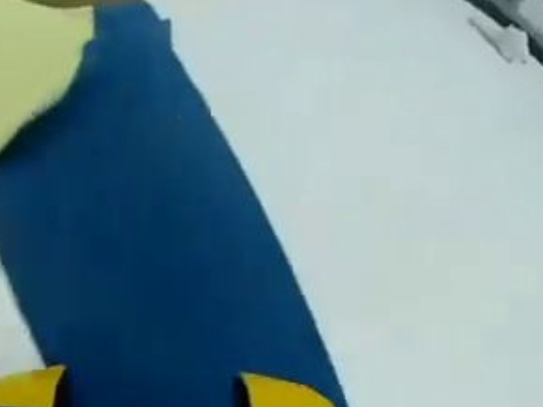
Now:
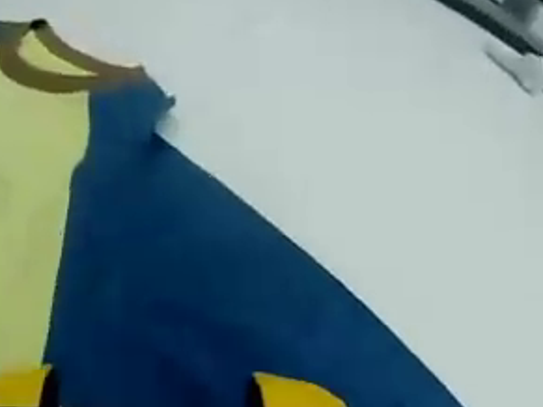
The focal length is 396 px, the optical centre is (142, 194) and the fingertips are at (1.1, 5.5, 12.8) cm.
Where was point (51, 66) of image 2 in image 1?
out of view
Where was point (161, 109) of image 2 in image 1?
[156, 27]
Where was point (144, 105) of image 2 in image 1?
[141, 22]
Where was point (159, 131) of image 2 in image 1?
[159, 48]
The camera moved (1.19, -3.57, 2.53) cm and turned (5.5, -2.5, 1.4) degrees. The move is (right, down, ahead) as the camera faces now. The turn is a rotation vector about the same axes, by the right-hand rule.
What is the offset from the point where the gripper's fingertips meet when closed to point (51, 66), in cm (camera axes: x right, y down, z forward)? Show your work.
Match in image 1: out of view, so can't triangulate
Depth by eye ≈ 28.2 cm
Right of the camera ≈ -6.9 cm
Down from the camera ≈ -9.7 cm
Offset = (right, down, depth) - fingertips = (-6.9, -9.7, 28.2) - (1.1, 5.5, 12.8) = (-8.0, -15.2, 15.4) cm
If I closed now, would that point be between the fingertips? no
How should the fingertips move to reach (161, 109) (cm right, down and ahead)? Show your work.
Match in image 1: (156, 27)
Lens distortion: too large to triangulate
Depth by eye ≈ 24.6 cm
Right of the camera = (x - centre x) * depth / focal length = (161 - 142) * 24.6 / 396 = 1.2 cm
Down from the camera = (y - centre y) * depth / focal length = (109 - 194) * 24.6 / 396 = -5.3 cm
Offset = (right, down, depth) - fingertips = (1.2, -5.3, 24.6) - (1.1, 5.5, 12.8) = (0.1, -10.8, 11.8) cm
If I closed now, would that point be between the fingertips? no
